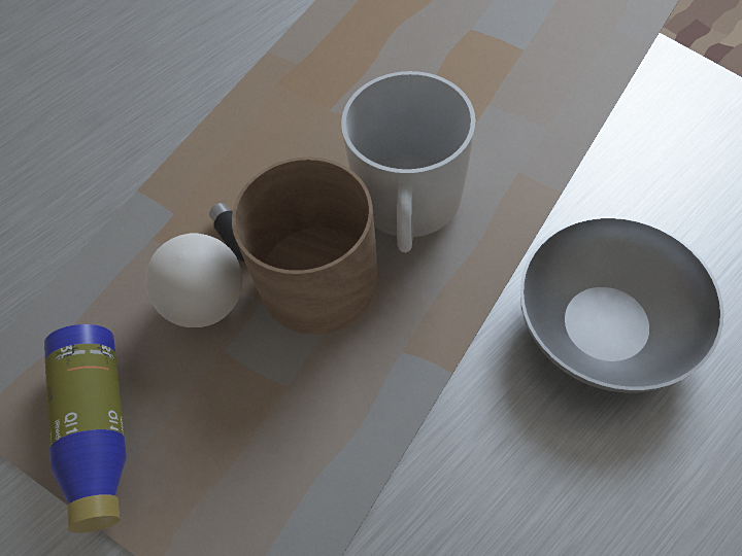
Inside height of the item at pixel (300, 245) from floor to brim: 81 mm
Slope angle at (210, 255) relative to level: 35 deg
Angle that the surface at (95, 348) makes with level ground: 45 deg
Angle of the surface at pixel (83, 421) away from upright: 73 deg
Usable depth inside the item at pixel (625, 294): 39 mm
